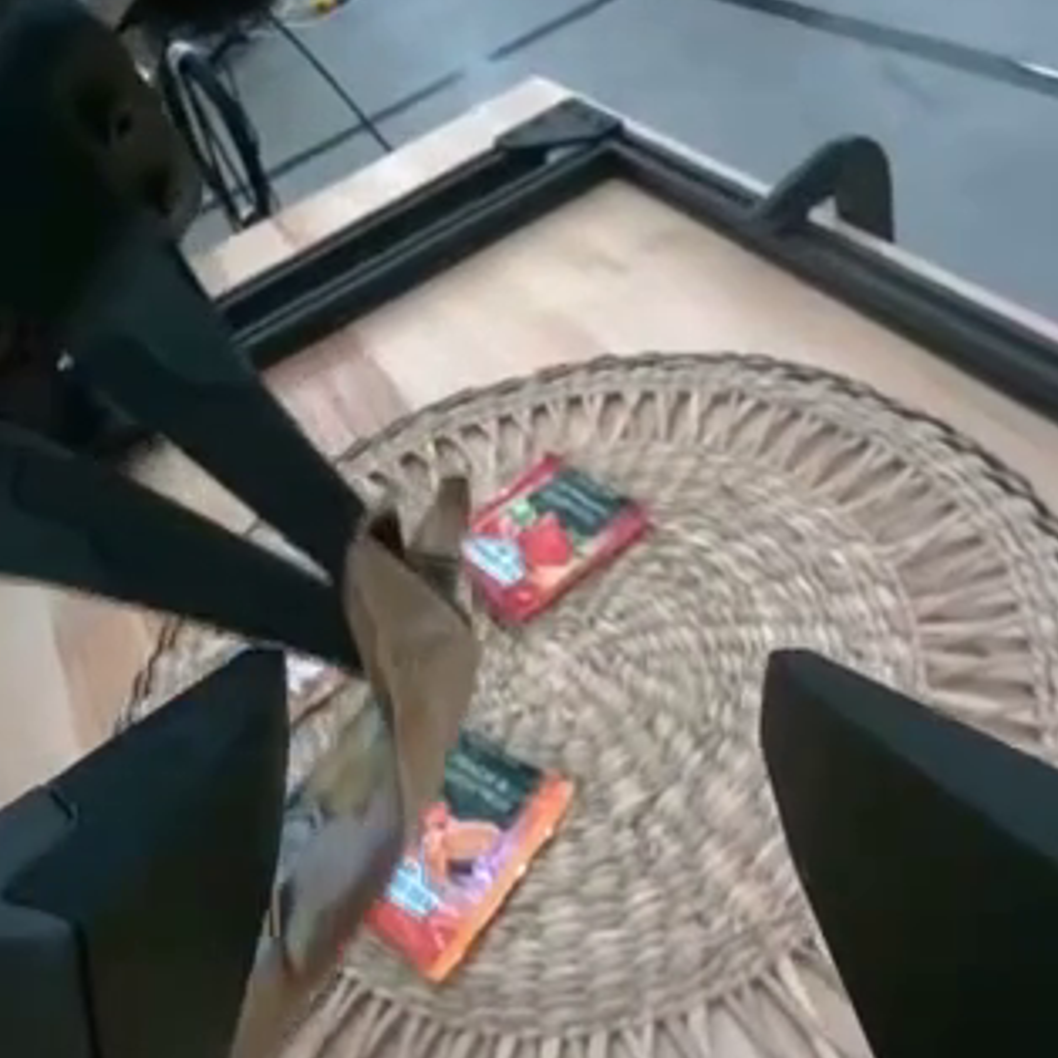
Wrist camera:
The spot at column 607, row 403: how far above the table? ~0.0 cm
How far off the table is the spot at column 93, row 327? ~28.0 cm
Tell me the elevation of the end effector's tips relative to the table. ~24.7 cm
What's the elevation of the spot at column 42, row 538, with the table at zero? ~26.5 cm
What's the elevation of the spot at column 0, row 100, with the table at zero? ~30.3 cm
